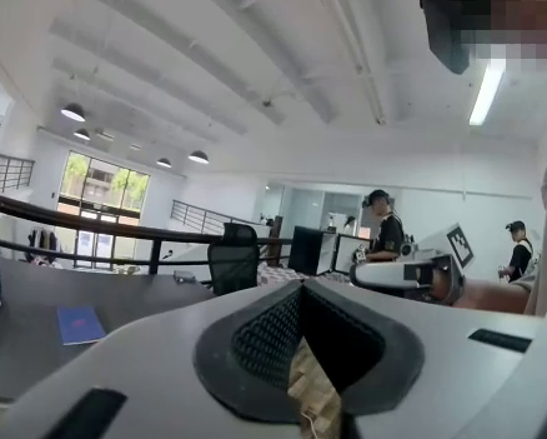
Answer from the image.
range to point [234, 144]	522.8 centimetres
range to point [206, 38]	193.6 centimetres
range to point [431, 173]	228.3 centimetres
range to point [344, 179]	326.2 centimetres
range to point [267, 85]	282.4 centimetres
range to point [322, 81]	227.0 centimetres
